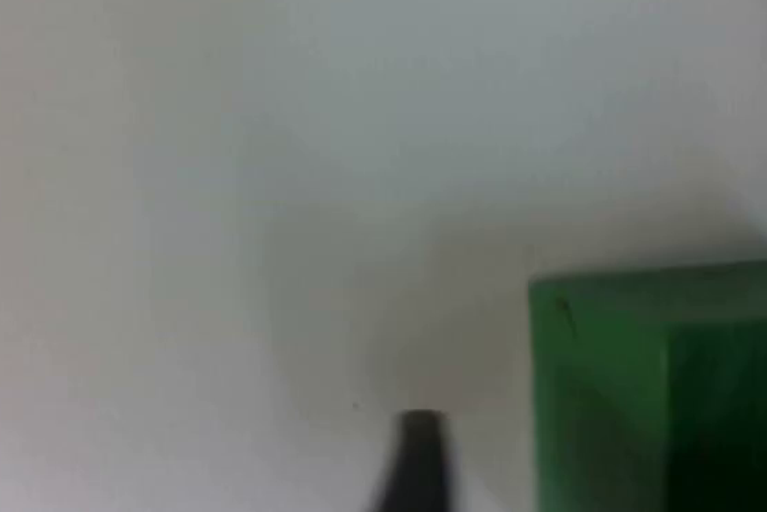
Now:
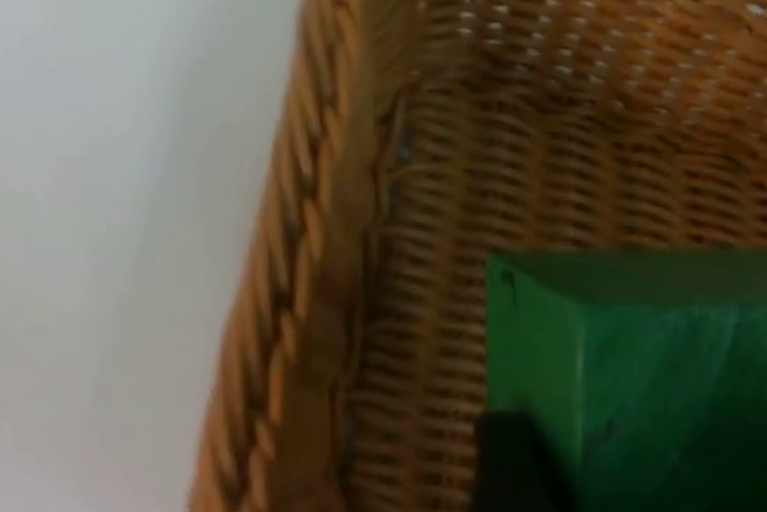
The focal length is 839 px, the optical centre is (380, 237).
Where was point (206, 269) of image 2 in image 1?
out of view
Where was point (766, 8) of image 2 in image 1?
out of view
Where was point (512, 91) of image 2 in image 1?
out of view
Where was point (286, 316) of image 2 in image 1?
out of view
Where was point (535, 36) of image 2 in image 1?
out of view
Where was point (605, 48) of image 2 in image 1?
out of view
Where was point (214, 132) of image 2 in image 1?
out of view
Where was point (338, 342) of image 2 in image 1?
out of view
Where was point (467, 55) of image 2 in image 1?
out of view
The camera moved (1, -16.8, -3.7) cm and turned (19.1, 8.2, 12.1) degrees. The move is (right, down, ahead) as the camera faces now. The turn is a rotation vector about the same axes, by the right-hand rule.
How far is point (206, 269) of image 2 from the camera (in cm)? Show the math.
In image 1: out of view, so can't triangulate
Estimated depth ≈ 23.2 cm
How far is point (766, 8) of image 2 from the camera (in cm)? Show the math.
In image 1: out of view, so can't triangulate
Estimated depth ≈ 22.9 cm
